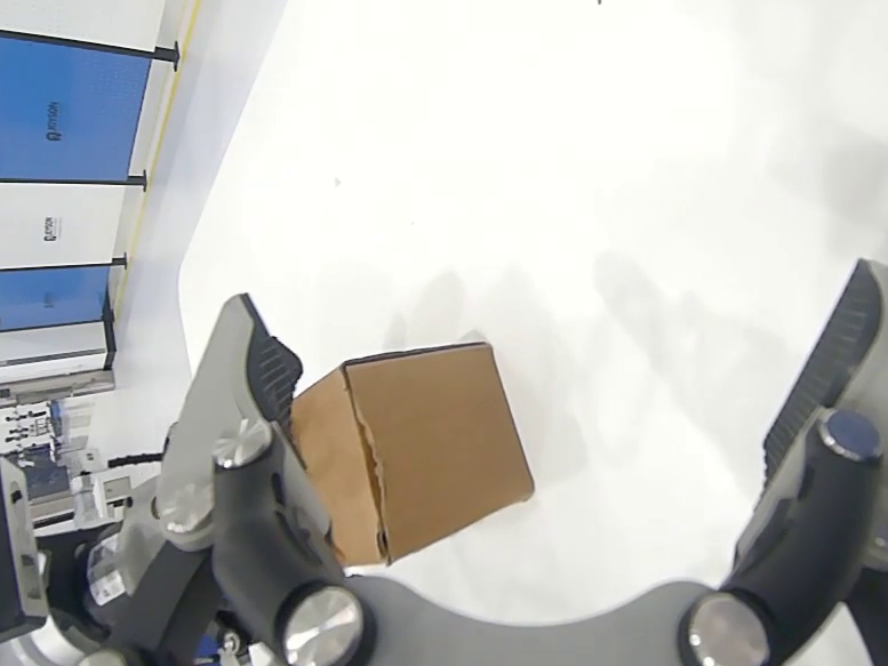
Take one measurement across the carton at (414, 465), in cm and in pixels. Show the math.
True size ≈ 8.3 cm
Opposite edges: (380, 354), (438, 540)
Size in pixels = √((438 − 380)² + (540 − 354)²) = 195 px
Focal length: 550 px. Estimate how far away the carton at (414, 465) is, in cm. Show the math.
Depth = focal length × true size / size in pixels = 550 × 8.3 / 195 = 23.4 cm
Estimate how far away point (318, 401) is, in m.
0.25
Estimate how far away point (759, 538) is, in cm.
6.8
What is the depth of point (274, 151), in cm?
50.1
